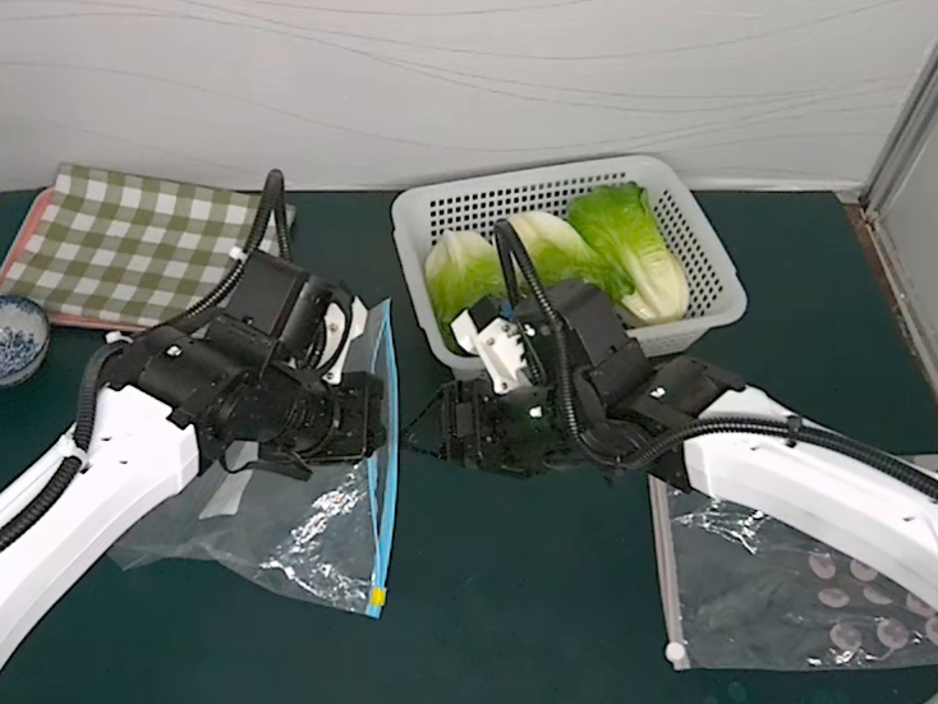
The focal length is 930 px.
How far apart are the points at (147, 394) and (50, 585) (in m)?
0.119
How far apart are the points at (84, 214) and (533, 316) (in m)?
0.760
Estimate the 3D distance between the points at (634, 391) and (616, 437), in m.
0.041
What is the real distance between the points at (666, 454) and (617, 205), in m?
0.527
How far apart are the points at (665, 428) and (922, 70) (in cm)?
77.5
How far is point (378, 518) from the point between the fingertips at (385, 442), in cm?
6.3
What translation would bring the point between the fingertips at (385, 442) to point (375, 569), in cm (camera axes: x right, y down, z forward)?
-0.8, 9.8, -3.1
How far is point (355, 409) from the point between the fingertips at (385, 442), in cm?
10.6
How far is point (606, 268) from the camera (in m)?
1.037
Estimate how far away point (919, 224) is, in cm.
119.9
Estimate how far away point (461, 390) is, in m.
0.737
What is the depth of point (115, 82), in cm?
112.8
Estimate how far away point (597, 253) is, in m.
1.071
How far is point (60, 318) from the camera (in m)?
1.097
